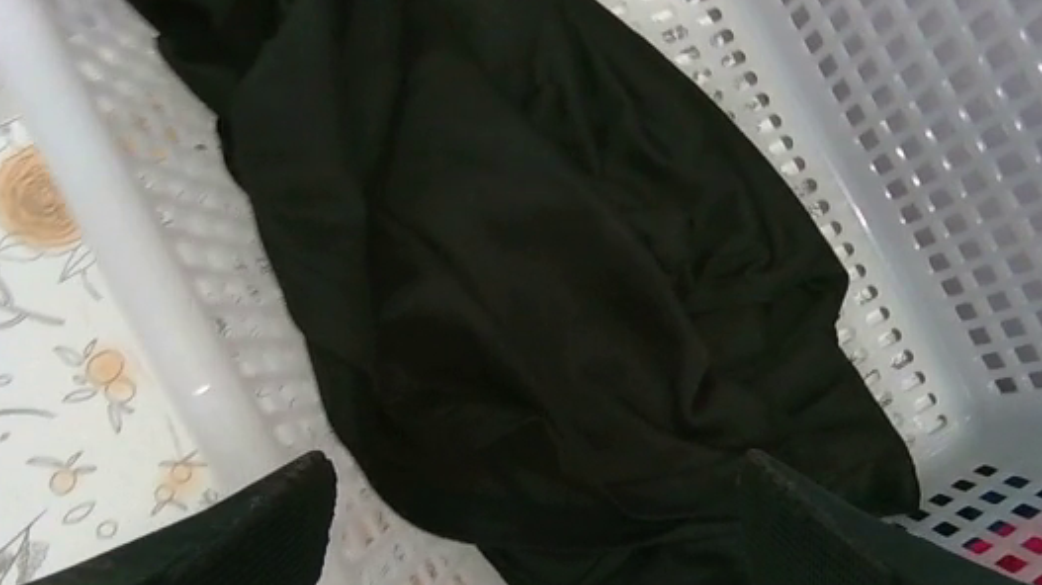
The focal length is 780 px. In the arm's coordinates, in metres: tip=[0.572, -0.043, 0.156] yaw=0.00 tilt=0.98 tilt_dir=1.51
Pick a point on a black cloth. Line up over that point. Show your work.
Black cloth: at (564, 297)
Spot straight below the gripper: (509, 462)
Offset right in the image ≈ 0.016 m
Offset up in the image ≈ 0.052 m
Image right, in the arm's axes = (cos(yaw), sin(yaw)) = (cos(0.00), sin(0.00)) = (1.000, 0.000)
Image up, in the arm's axes = (-sin(yaw), cos(yaw)) = (0.000, 1.000)
Move = offset right × image right + offset up × image up = 0.016 × (1.000, 0.000) + 0.052 × (0.000, 1.000) = (0.016, 0.052) m
Goal = tip + move = (0.572, -0.043) + (0.016, 0.052) = (0.588, 0.009) m
Distance to move = √(0.016² + 0.052²) = 0.054 m
Lined up before the move (within 0.02 m)? 0.054 ≥ 0.02, so no
